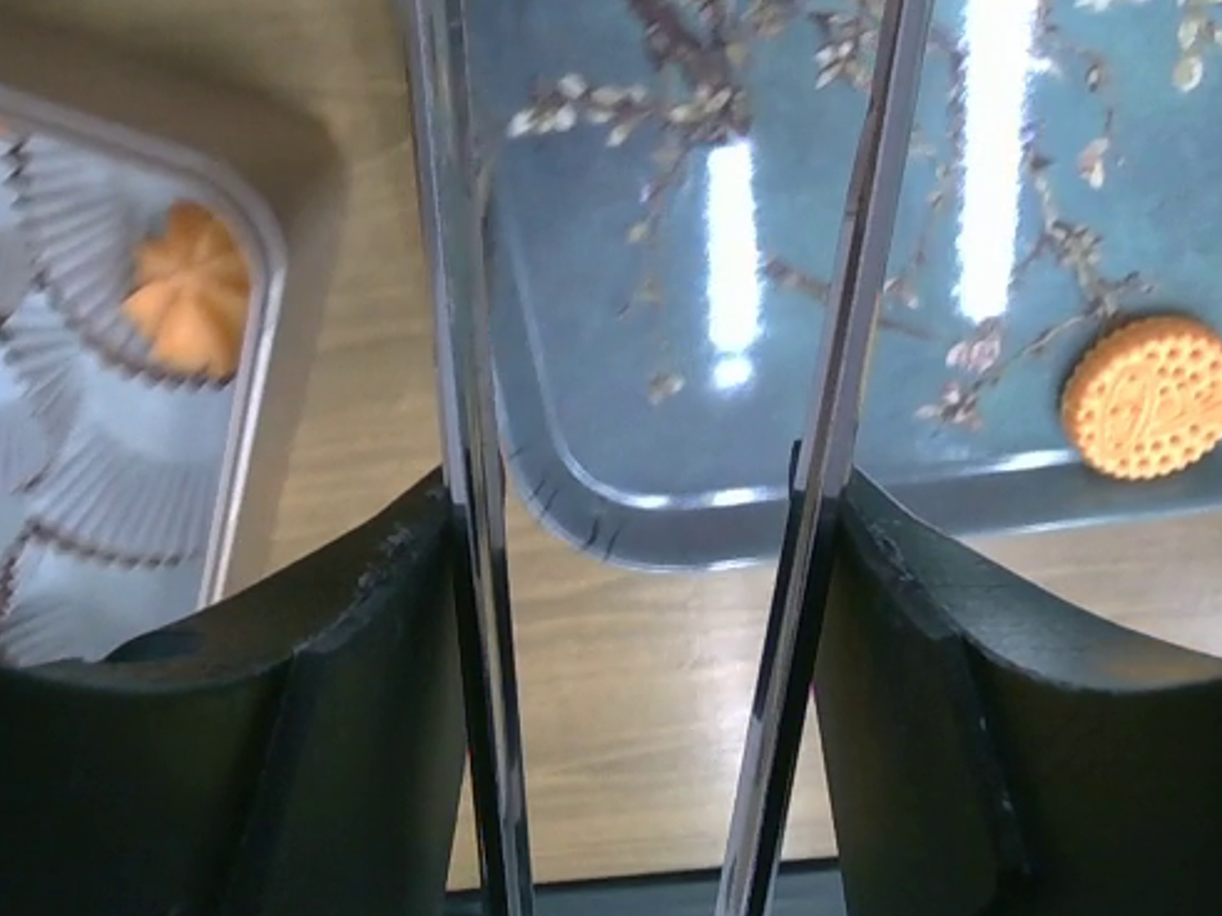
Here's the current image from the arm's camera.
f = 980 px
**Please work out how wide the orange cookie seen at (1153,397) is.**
48 mm

